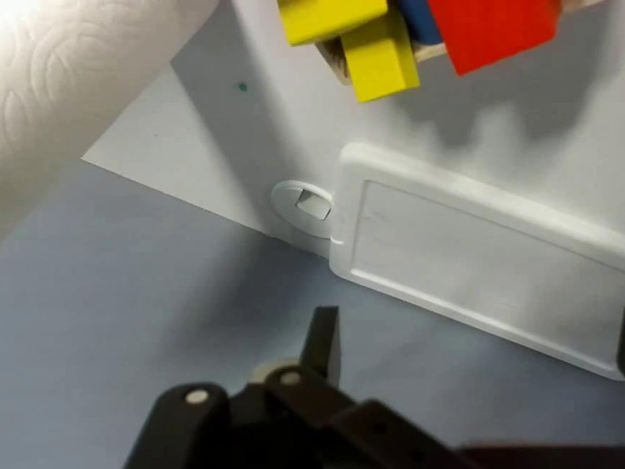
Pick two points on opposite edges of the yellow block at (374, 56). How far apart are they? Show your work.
True size ~ 3.0 cm
Endpoints: (348, 65), (410, 46)
Size in the image = sqrt((410 - 348)**2 + (65 - 46)**2) = 65 px
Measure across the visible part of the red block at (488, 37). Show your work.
True size ~ 4.0 cm
Endpoints: (443, 37), (553, 37)
Size in the image = 553 - 443 = 110 px
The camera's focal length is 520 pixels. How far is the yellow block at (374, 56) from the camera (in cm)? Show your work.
Distance from the camera = focal length * true size / size in the image = 520 * 3.0 / 65 = 24.0 cm
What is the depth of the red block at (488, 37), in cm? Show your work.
Distance from the camera = focal length * true size / size in the image = 520 * 4.0 / 110 = 18.9 cm
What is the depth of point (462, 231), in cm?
42.8
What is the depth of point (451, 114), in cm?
34.6
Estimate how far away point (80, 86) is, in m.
0.247
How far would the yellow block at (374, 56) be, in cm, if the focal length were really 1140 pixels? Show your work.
Distance from the camera = focal length * true size / size in the image = 1140 * 3.0 / 65 = 52.6 cm
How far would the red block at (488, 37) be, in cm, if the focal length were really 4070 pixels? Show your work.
Distance from the camera = focal length * true size / size in the image = 4070 * 4.0 / 110 = 148.0 cm
